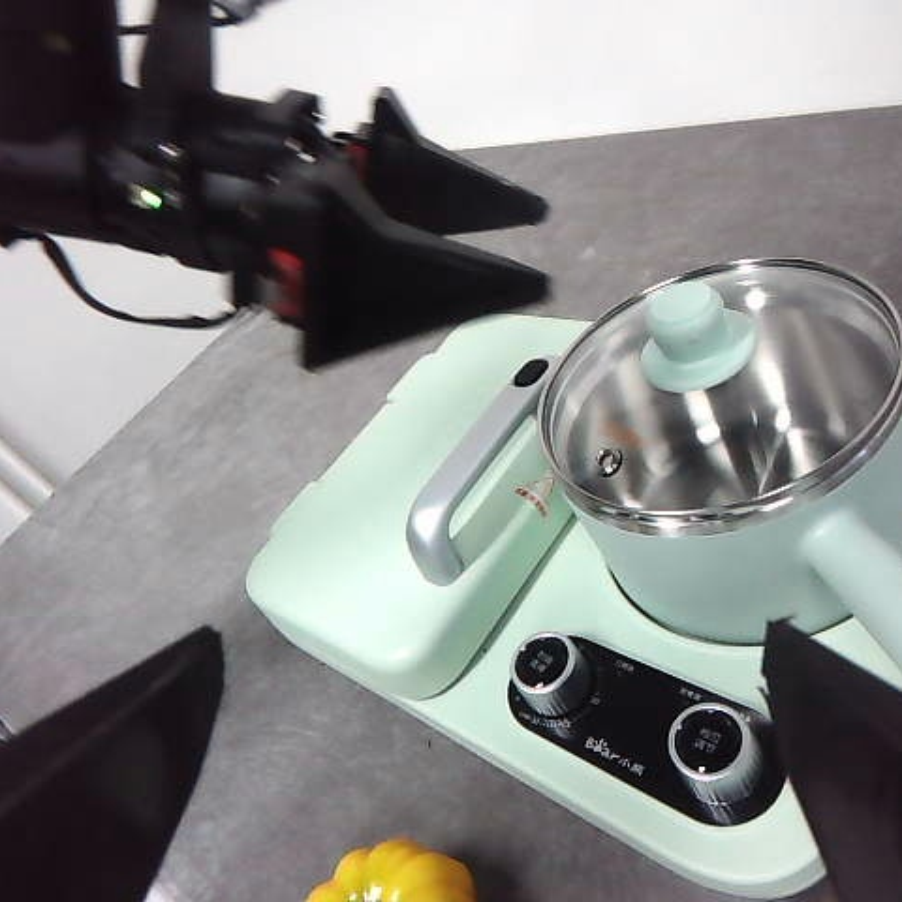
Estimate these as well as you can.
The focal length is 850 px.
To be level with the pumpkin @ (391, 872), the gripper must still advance 18 cm.
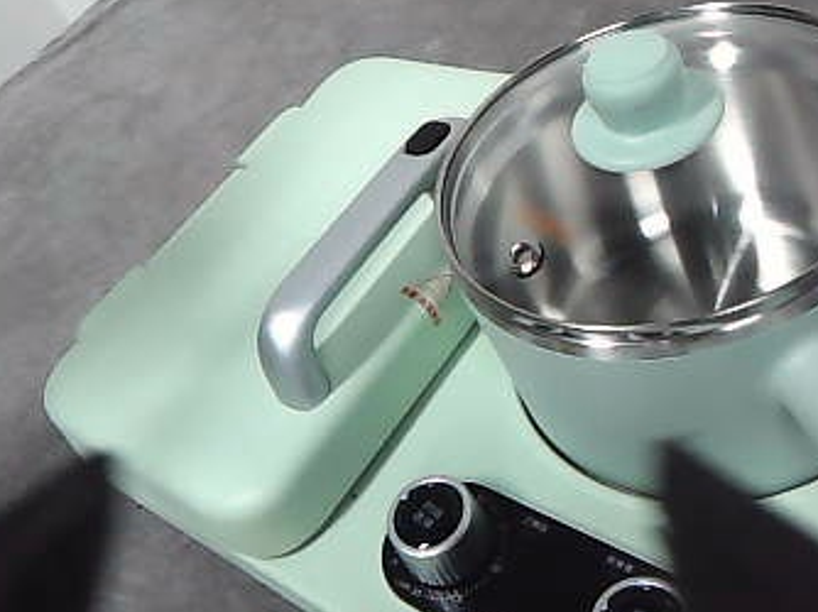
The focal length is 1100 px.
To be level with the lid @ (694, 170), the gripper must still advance 22 cm.
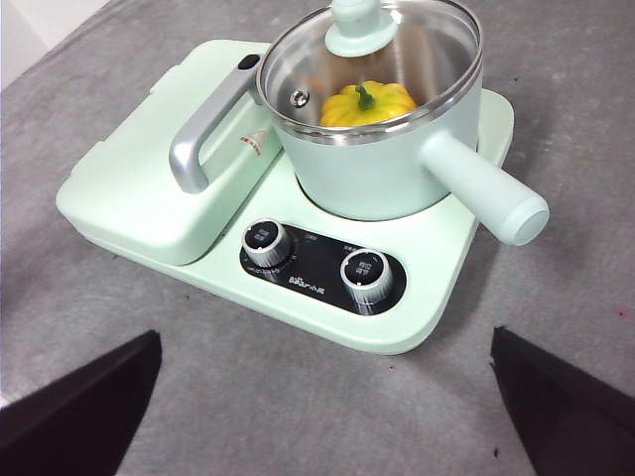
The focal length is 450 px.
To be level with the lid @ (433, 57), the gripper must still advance 25 cm.
